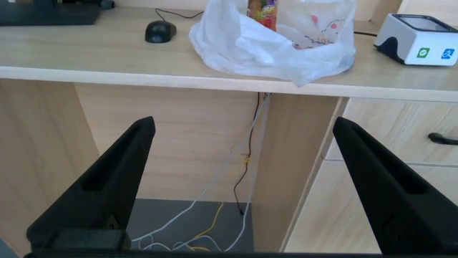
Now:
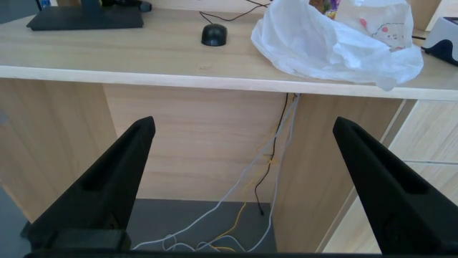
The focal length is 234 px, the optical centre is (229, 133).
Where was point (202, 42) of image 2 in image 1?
[146, 39]
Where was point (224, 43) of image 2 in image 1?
[168, 40]
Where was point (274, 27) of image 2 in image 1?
[207, 23]
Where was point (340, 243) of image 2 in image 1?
[302, 242]
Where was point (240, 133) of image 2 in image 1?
[214, 132]
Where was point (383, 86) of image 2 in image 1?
[296, 82]
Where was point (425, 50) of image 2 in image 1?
[377, 48]
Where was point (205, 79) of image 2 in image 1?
[123, 75]
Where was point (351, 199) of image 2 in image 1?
[304, 198]
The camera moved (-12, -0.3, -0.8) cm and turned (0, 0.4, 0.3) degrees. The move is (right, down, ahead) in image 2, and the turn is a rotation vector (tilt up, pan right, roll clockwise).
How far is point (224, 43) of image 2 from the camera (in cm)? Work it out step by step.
In image 1: (168, 40)
Lens distortion: small
Without the rotation = (168, 40) rotated by (0, -0.4, -0.3) degrees = (166, 40)
Shift in x = 166 - 224 = -58 px
Pixels from centre = 166 - 229 = -63 px
Depth = (focal length × move right - pixels from centre × move ahead) / shift = (234 × (-12) - (-63) × (-0.8)) / (-58) = (-2808 - 50.4) / (-58) = -2858.4 / (-58) = 49.3 cm
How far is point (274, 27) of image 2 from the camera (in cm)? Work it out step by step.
In image 1: (207, 23)
Lens distortion: small
Without the rotation = (207, 23) rotated by (0, -0.4, -0.3) degrees = (205, 23)
Shift in x = 205 - 274 = -69 px
Pixels from centre = 205 - 229 = -24 px
Depth = (focal length × move right - pixels from centre × move ahead) / shift = (234 × (-12) - (-24) × (-0.8)) / (-69) = (-2808 - 19.2) / (-69) = -2827.2 / (-69) = 41.0 cm
